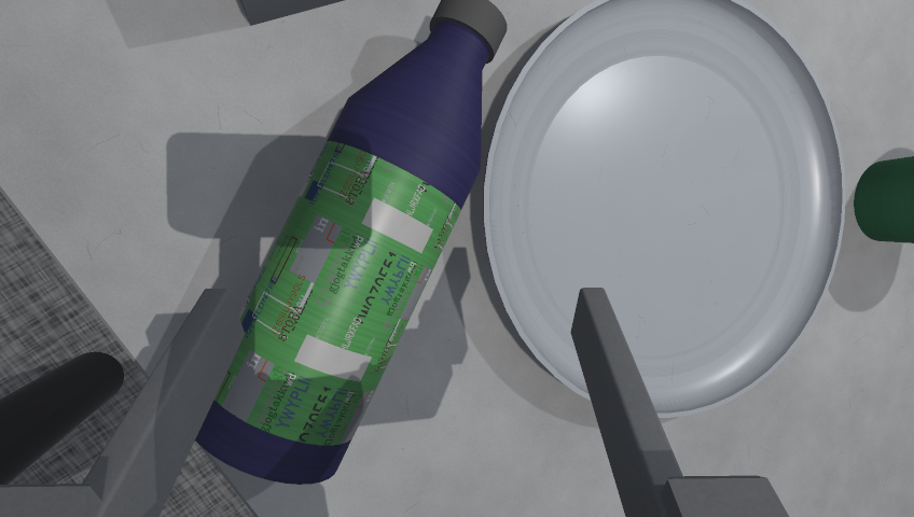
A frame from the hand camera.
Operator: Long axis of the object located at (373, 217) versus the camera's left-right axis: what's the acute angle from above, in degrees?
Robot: 64 deg
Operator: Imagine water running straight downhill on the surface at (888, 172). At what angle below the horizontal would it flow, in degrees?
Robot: 87 deg
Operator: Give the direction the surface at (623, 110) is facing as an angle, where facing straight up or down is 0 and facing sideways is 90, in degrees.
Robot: 0 deg
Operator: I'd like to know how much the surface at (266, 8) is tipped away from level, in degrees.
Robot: 90 deg
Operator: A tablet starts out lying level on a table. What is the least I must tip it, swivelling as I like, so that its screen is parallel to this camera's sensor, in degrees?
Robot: 17 deg
